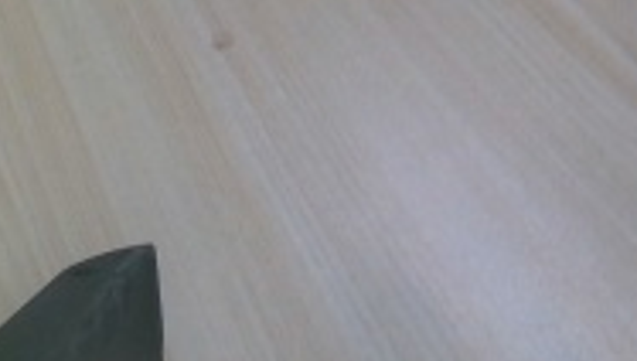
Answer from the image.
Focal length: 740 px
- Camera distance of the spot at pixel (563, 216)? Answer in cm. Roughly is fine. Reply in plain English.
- From the viewpoint of this photo, the spot at pixel (563, 216) is 15cm away.
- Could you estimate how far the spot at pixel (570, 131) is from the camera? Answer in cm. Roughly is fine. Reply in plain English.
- The estimated depth of the spot at pixel (570, 131) from the camera is 16cm.
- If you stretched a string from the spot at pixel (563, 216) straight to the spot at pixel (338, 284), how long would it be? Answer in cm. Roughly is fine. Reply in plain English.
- As the crow flies, the spot at pixel (563, 216) to the spot at pixel (338, 284) is 5cm.
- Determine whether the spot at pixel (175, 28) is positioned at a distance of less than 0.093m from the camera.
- No
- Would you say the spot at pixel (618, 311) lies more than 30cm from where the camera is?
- No
